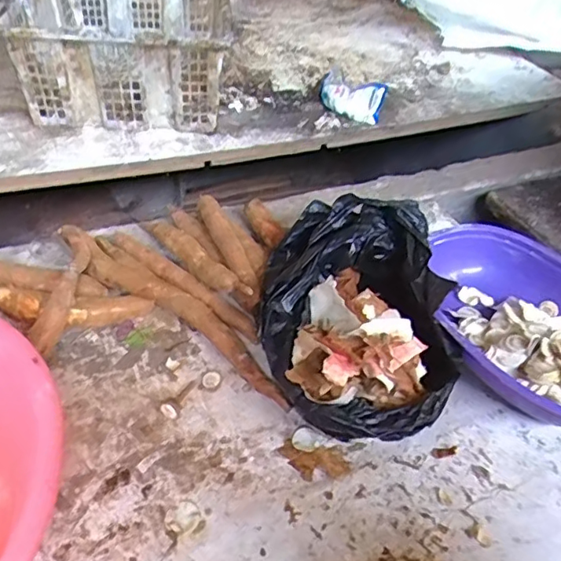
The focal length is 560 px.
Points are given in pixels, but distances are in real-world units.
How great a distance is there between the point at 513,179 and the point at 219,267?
0.566 meters

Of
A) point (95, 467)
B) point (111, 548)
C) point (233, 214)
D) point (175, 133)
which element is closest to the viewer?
point (111, 548)

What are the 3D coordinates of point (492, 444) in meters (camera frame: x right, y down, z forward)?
(0.218, 0.169, 0.573)

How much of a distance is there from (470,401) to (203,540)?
318mm

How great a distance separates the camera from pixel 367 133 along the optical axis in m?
0.997

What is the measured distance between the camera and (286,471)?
1.782 feet

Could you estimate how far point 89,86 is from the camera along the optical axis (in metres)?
0.867

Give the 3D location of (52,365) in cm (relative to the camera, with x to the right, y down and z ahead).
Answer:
(-25.3, 9.4, 61.6)

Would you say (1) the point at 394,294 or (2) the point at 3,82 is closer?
(1) the point at 394,294

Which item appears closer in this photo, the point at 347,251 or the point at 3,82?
the point at 347,251

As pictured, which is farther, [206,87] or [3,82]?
[3,82]

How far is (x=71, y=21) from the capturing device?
1.170m

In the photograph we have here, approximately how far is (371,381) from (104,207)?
4.001ft

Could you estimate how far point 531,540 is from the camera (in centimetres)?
50.4

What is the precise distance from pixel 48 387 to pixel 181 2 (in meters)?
0.990

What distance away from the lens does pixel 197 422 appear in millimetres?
581

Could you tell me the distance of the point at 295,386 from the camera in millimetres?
557

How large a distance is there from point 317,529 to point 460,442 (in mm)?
177

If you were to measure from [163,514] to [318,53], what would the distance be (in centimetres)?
104.5

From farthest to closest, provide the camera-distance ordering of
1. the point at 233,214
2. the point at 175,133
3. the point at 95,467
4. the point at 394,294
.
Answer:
1. the point at 175,133
2. the point at 233,214
3. the point at 394,294
4. the point at 95,467

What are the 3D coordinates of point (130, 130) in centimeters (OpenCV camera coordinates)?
(-24.9, -24.7, 91.9)

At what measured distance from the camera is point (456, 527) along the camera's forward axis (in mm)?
512

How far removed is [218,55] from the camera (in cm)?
83.4
